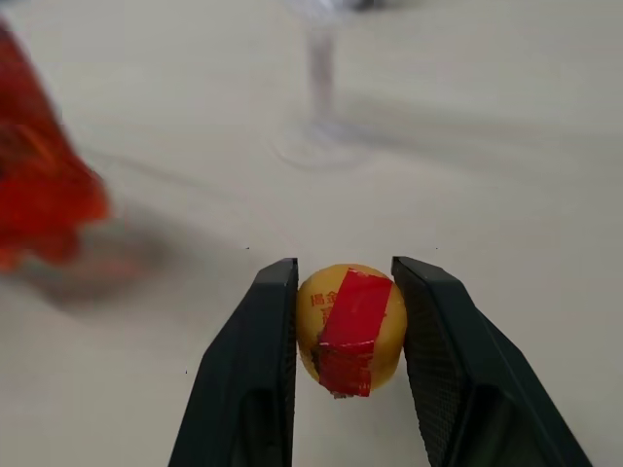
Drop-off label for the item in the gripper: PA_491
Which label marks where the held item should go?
The held item should go to PA_491.
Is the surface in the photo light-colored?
Yes, the surface is a pale, off-white color.
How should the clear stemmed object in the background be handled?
Gently, keeping it upright
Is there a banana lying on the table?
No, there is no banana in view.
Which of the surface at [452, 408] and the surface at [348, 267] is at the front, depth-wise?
The surface at [452, 408] is closer.
